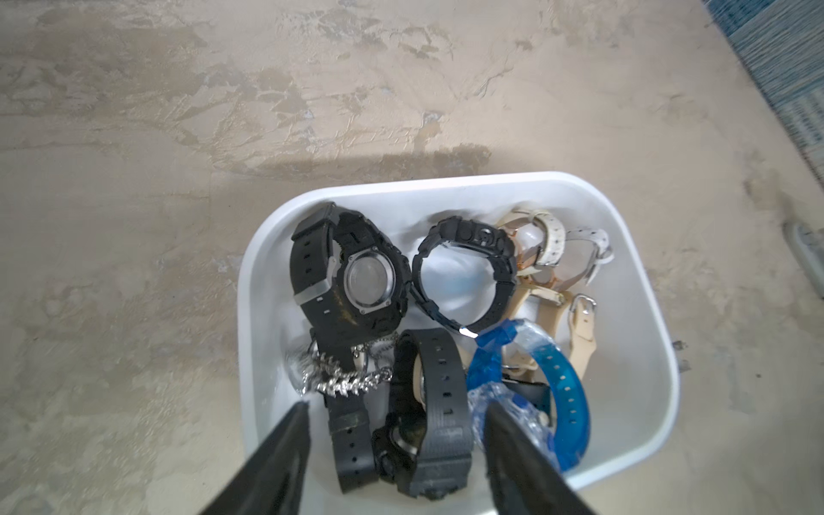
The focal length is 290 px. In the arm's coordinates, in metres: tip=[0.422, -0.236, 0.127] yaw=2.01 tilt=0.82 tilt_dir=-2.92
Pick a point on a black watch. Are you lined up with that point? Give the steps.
Black watch: at (446, 428)
Spot straight below the gripper: (372, 390)
Offset right in the picture ≈ 0.030 m
Offset up in the picture ≈ -0.013 m
Picture right, in the arm's axes = (cos(yaw), sin(yaw)) = (cos(2.01), sin(2.01)) = (-0.425, 0.905)
Picture up, in the arm's axes = (-sin(yaw), cos(yaw)) = (-0.905, -0.425)
Move = offset right * picture right + offset up * picture up = 0.030 * (-0.425, 0.905) + (-0.013) * (-0.905, -0.425) = (-0.001, 0.033) m
New position = tip + move = (0.422, -0.236) + (-0.001, 0.033) = (0.421, -0.203) m
Distance to move = sqrt((-0.001)^2 + 0.033^2) = 0.033 m
Lined up (within 0.02 m)? 0.033 >= 0.02, so no
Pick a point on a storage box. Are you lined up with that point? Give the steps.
Storage box: at (628, 276)
Spot straight below the gripper: (372, 390)
Offset right in the picture ≈ 0.176 m
Offset up in the picture ≈ 0.063 m
Picture right, in the arm's axes = (cos(yaw), sin(yaw)) = (cos(2.01), sin(2.01)) = (-0.425, 0.905)
Picture up, in the arm's axes = (-sin(yaw), cos(yaw)) = (-0.905, -0.425)
Move = offset right * picture right + offset up * picture up = 0.176 * (-0.425, 0.905) + 0.063 * (-0.905, -0.425) = (-0.132, 0.133) m
New position = tip + move = (0.422, -0.236) + (-0.132, 0.133) = (0.290, -0.103) m
Distance to move = sqrt((-0.132)^2 + 0.133^2) = 0.187 m
Lined up (within 0.02 m)? 0.187 >= 0.02, so no
